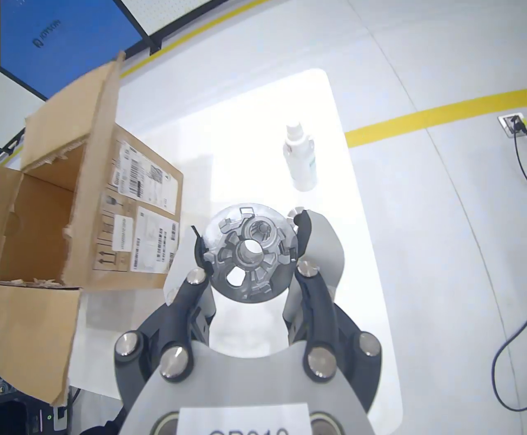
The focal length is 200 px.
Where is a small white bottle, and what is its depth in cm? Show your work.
Location: (301, 160)
Opposite edges: (283, 156), (315, 154)
Span in the image = sqrt((315 - 283)^2 + (156 - 154)^2) = 32 px
Real span ≈ 3.9 cm
Depth = focal length * real span / span in the image = 200 * 3.9 / 32 = 24.4 cm
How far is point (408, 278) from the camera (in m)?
0.733
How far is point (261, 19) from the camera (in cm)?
149.2
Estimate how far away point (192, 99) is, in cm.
151.7
